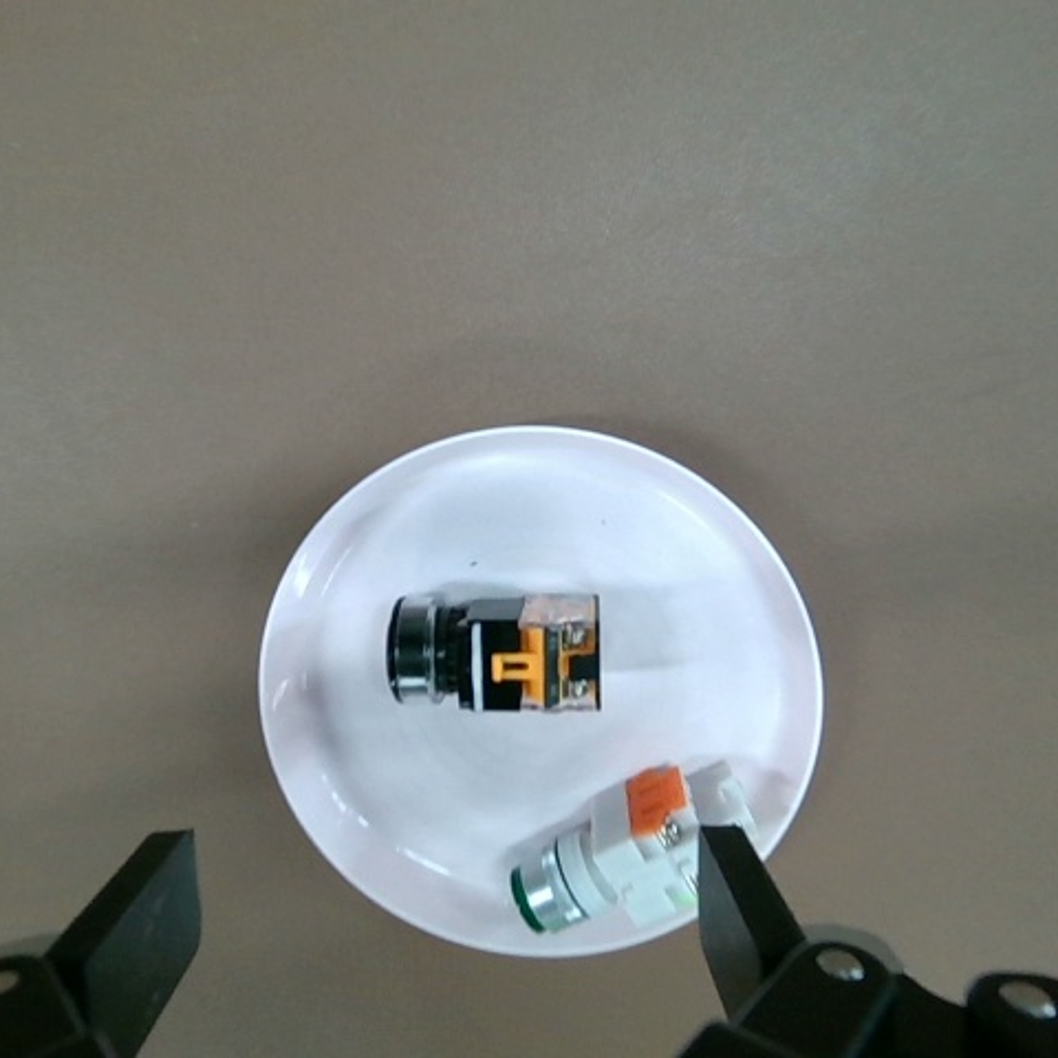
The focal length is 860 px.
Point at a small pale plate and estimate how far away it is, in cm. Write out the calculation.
Pixel: (340, 761)
Opposite edges: (334, 865), (743, 515)
Apparent span = sqrt((743 - 334)**2 + (865 - 515)**2) = 538 px
True span ~ 18.4 cm
Distance = focal length * true span / apparent span = 860 * 18.4 / 538 = 29.4 cm
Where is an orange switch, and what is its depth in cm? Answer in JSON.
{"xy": [501, 664], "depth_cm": 25.8}
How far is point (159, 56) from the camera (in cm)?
26.8
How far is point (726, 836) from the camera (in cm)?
14.0
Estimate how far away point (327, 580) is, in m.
0.287
